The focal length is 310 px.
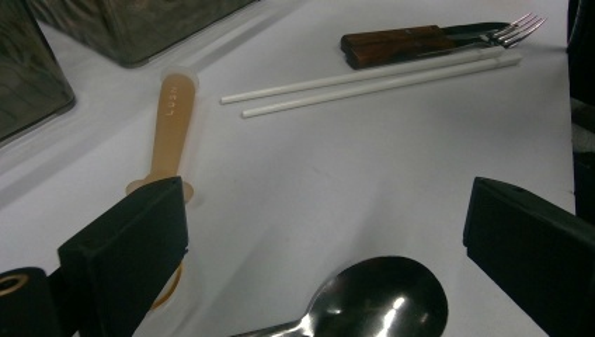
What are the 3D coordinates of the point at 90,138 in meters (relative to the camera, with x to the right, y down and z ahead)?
(-0.107, -0.016, 0.156)

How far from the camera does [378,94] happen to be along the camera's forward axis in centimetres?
20.9

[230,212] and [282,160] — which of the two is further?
[282,160]

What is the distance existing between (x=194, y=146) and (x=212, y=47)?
3.67 inches

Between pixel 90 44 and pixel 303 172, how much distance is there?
16.2 centimetres

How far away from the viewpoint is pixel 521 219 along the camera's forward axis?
2.65 inches

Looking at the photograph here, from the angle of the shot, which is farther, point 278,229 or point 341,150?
point 341,150

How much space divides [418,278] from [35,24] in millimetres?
196

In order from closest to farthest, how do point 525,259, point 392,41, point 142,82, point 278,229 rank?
point 525,259 < point 278,229 < point 142,82 < point 392,41

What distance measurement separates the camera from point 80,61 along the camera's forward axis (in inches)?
7.47

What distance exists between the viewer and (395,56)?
0.23m

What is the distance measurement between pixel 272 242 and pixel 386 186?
2.69 inches

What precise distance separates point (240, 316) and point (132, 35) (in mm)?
167

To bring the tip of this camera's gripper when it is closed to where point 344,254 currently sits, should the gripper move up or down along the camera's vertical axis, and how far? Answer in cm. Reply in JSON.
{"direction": "down", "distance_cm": 3.1}

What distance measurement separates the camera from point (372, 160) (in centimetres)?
17.2

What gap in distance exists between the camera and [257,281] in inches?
4.90

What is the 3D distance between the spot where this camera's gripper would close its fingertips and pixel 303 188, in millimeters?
42

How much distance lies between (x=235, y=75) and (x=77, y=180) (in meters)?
0.11

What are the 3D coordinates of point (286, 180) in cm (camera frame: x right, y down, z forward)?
(-0.6, 0.6, 15.6)

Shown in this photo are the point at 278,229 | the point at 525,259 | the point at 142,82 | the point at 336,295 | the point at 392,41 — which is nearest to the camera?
the point at 525,259

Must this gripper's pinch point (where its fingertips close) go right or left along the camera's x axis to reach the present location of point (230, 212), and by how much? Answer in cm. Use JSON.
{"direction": "left", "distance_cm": 4.1}

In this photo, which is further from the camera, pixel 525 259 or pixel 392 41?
pixel 392 41

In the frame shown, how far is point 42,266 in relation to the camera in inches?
4.60

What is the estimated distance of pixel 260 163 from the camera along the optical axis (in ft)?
0.53

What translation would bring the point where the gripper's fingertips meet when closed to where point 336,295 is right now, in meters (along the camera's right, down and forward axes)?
(0.005, 0.041, 0.002)

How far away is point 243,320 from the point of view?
115mm

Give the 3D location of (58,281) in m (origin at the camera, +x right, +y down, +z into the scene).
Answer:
(-0.043, 0.020, 0.054)
